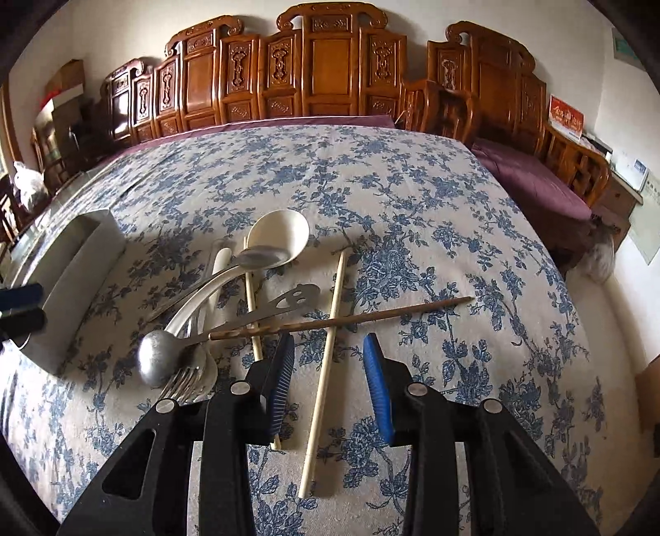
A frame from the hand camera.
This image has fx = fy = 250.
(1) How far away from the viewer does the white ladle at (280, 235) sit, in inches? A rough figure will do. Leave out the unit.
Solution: 9
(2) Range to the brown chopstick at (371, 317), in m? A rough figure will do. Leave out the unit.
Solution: 0.19
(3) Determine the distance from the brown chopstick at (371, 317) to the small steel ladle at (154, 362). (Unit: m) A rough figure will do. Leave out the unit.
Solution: 0.16
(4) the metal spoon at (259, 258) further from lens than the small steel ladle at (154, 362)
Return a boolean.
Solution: true
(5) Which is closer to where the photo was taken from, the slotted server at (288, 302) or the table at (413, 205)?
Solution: slotted server
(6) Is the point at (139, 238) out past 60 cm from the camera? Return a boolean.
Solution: false
